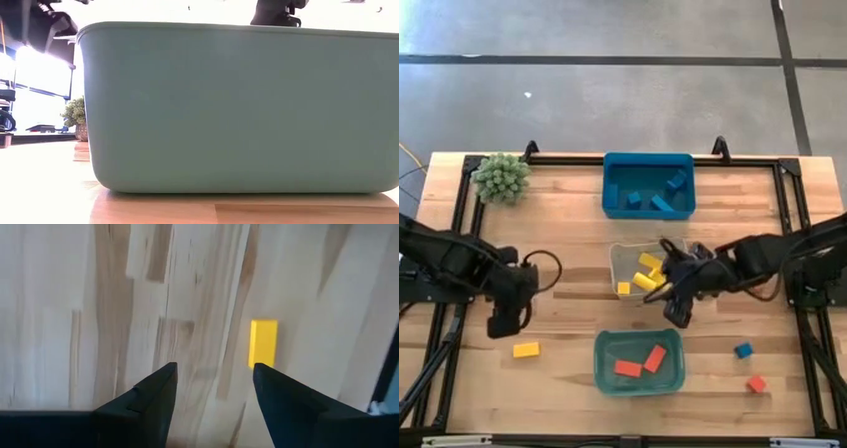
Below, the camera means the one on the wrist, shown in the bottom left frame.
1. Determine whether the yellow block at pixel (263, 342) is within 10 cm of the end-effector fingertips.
no
